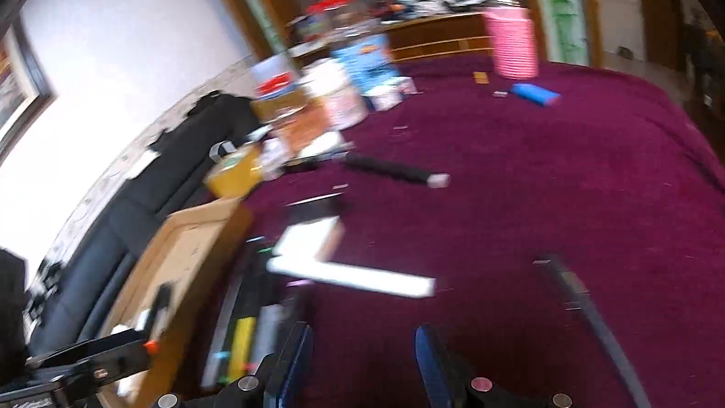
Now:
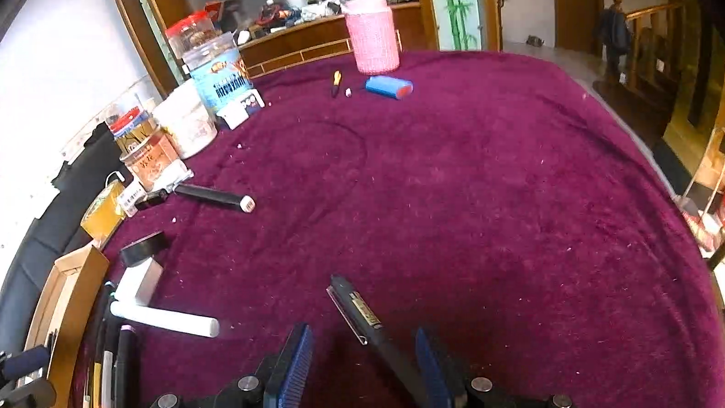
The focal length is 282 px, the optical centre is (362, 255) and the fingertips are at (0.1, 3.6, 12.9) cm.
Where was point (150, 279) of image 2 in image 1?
[334, 237]
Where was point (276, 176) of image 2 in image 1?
[457, 160]
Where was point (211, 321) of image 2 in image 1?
[429, 281]
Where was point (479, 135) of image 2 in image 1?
[622, 151]
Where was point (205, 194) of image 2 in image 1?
[383, 166]
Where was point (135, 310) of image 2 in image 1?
[313, 266]
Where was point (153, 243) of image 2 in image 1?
[332, 204]
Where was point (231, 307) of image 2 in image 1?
[439, 271]
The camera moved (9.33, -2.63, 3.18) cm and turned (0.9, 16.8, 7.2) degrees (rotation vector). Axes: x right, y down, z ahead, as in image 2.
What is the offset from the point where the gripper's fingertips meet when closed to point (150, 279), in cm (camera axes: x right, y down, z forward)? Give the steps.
Match in image 1: (334, 237)
Lens distortion: too large to triangulate
Estimated depth ≈ 21.1 cm
Right of the camera ≈ -20.1 cm
Down from the camera ≈ 2.3 cm
From the fingertips = (right, down, depth) - fingertips = (-20.1, 2.3, 21.1) - (0.1, 3.6, 12.9) = (-20.2, -1.3, 8.2) cm
If I closed now, would that point be between the fingertips? no
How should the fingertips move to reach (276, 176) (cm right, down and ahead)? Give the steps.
Match in image 1: (457, 160)
Lens distortion: too large to triangulate
Estimated depth ≈ 27.6 cm
Right of the camera ≈ -8.9 cm
Down from the camera ≈ -8.2 cm
From the fingertips = (right, down, depth) - fingertips = (-8.9, -8.2, 27.6) - (0.1, 3.6, 12.9) = (-9.0, -11.8, 14.7) cm
If I closed now, would that point be between the fingertips? no
